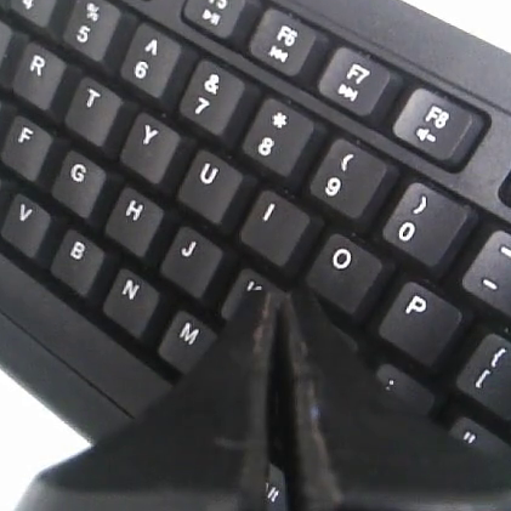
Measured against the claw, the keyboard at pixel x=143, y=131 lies left.
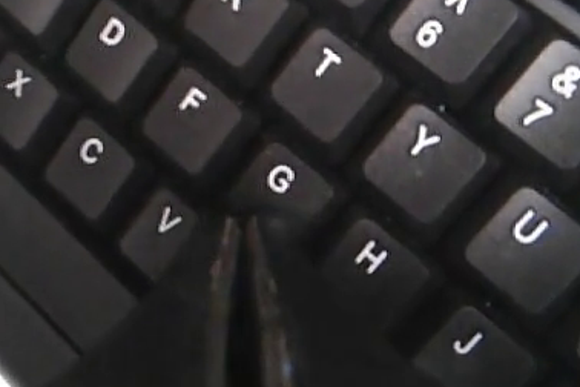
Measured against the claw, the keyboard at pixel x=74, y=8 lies left.
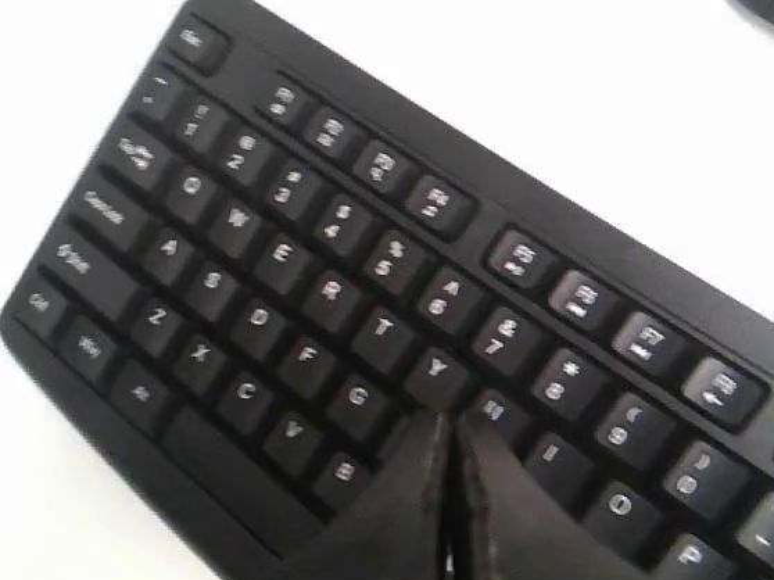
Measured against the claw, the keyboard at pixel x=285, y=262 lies left.
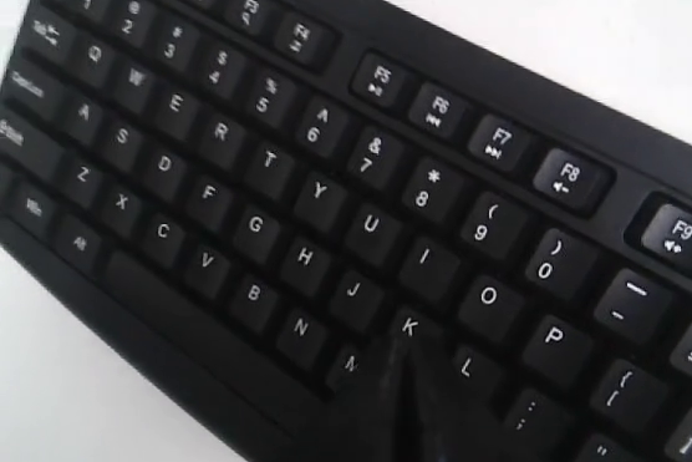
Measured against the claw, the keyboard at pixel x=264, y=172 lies left.
